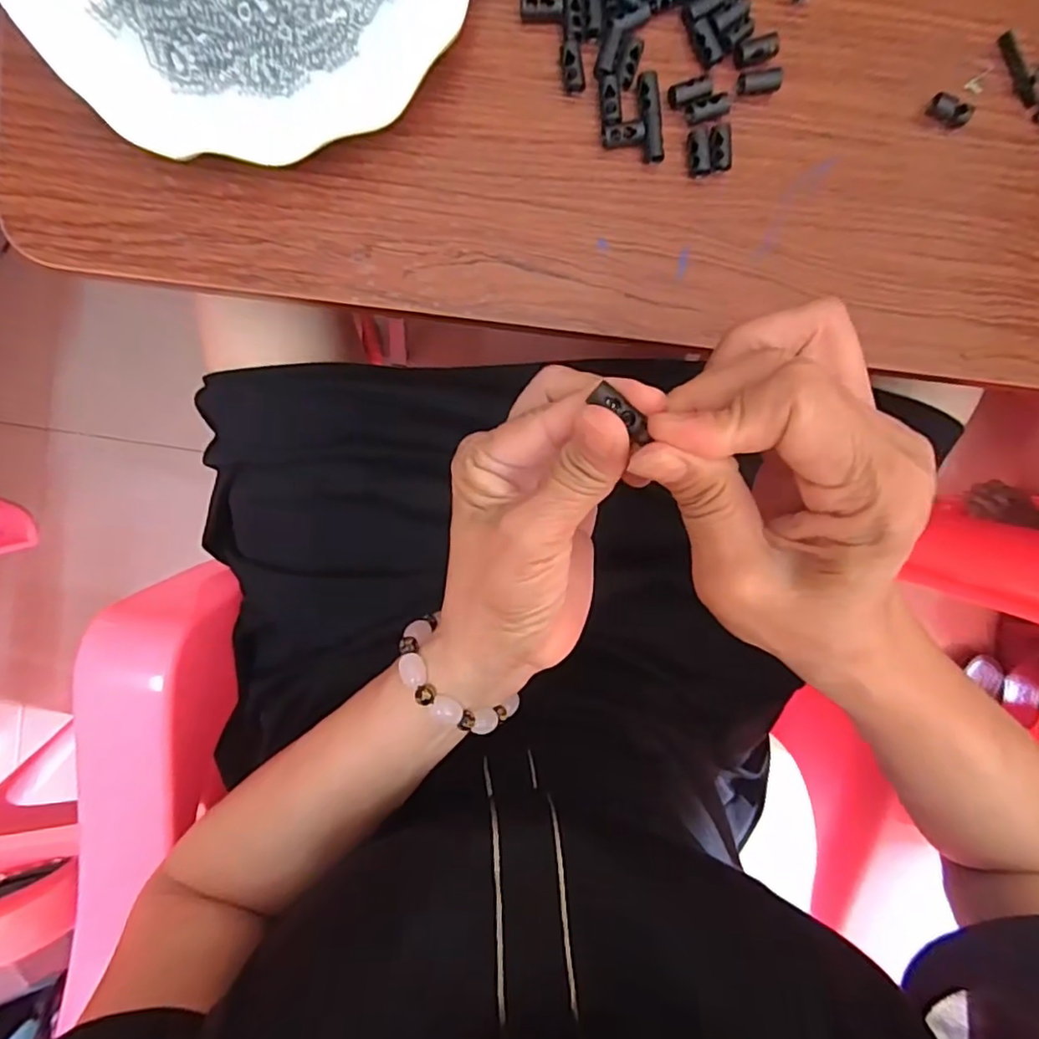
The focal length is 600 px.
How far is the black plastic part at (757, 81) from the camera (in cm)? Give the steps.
Edge pixels: (736, 85), (783, 78)
True size ≈ 2.1 cm
Size in pixels = √((783 - 736)² + (85 - 78)²) = 48 px
Depth = focal length · true size / size in pixels = 600 · 2.1 / 48 = 26.2 cm
